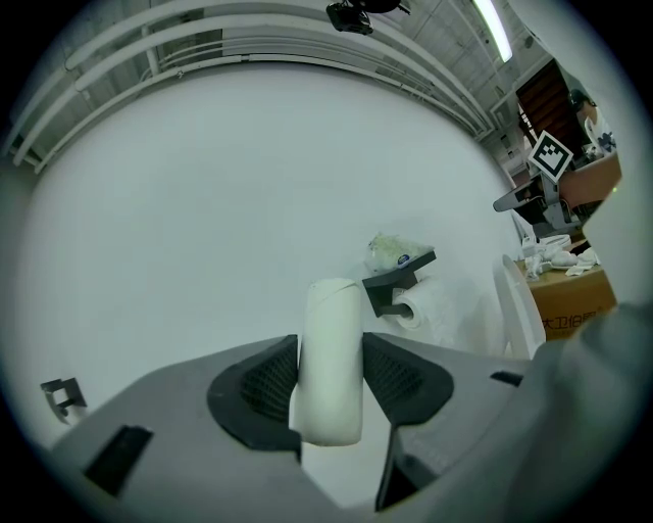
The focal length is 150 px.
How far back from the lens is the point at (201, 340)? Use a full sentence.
The camera is separated from the point at (201, 340) by 9.0 in.

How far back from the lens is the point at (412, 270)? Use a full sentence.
The camera is separated from the point at (412, 270) by 11.7 in.

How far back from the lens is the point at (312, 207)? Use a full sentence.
The camera is separated from the point at (312, 207) by 14.5 in.

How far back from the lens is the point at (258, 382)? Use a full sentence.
The camera is separated from the point at (258, 382) by 2.5 in.

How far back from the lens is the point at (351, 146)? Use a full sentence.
The camera is separated from the point at (351, 146) by 18.6 in.

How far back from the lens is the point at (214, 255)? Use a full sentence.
The camera is separated from the point at (214, 255) by 10.9 in.

